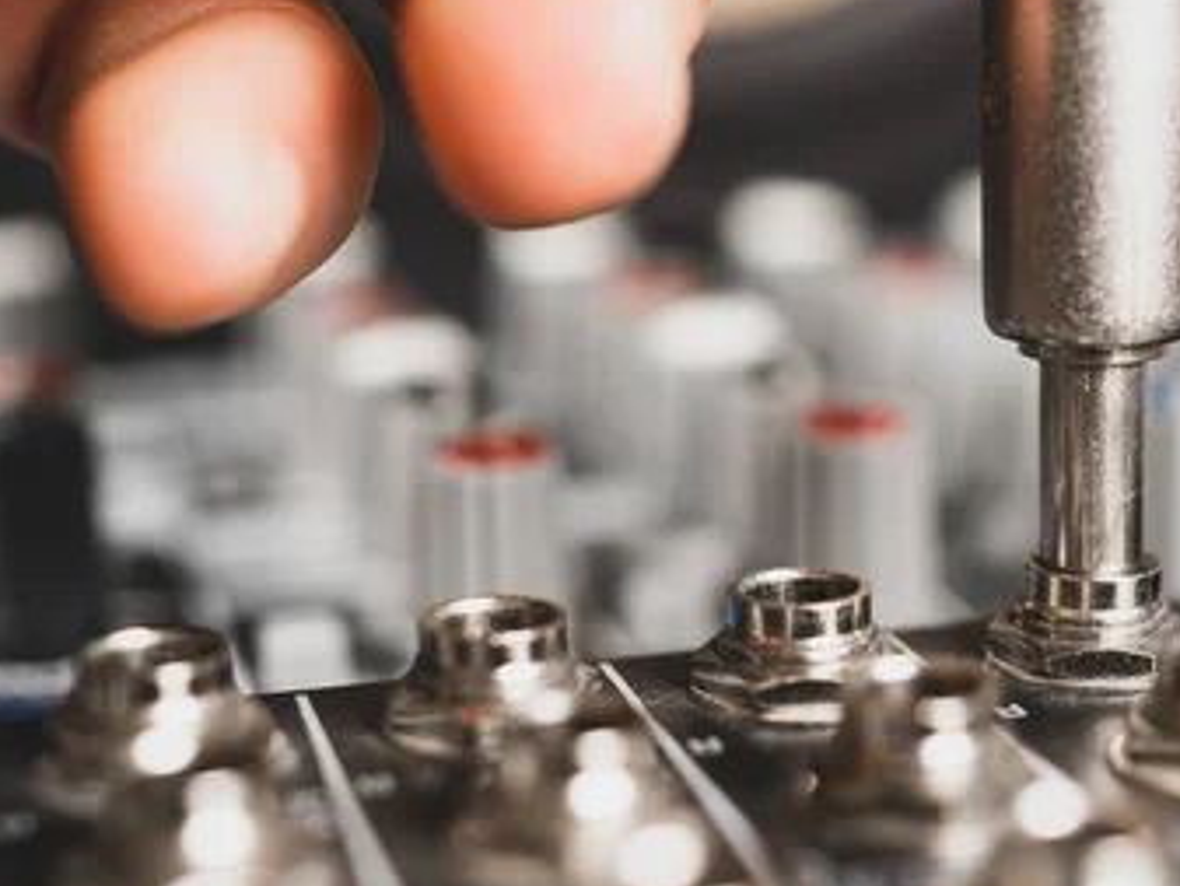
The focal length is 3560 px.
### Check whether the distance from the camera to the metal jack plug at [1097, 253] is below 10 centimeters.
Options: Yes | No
No

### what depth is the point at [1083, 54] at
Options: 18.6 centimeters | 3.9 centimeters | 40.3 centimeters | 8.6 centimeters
18.6 centimeters

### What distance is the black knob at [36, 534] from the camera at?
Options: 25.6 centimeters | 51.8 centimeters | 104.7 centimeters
25.6 centimeters

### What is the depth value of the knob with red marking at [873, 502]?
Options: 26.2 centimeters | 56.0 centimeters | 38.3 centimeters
26.2 centimeters

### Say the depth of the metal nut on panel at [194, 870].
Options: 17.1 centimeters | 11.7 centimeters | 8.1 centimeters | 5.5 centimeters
17.1 centimeters

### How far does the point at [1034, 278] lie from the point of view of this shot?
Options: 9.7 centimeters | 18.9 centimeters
18.9 centimeters

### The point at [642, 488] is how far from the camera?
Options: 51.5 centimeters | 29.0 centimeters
29.0 centimeters

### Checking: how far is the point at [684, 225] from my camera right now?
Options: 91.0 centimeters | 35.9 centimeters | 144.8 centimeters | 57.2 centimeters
35.9 centimeters

